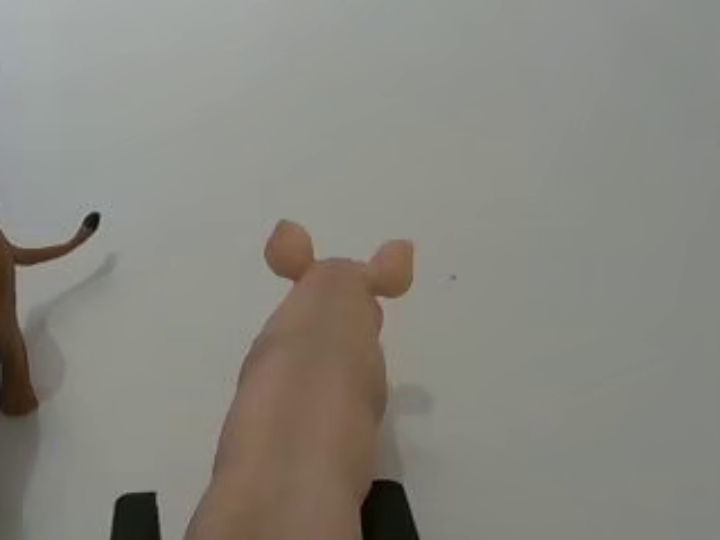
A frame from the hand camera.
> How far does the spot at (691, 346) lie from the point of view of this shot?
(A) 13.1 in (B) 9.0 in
B
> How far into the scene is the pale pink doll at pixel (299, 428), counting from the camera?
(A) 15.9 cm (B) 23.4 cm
A
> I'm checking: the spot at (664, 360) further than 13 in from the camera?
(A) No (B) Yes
A
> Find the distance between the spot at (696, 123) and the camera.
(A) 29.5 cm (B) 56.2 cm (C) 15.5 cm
A
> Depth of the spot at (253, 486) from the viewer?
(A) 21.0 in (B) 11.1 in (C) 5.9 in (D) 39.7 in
C
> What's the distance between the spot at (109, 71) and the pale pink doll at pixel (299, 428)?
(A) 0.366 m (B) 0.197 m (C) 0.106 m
B
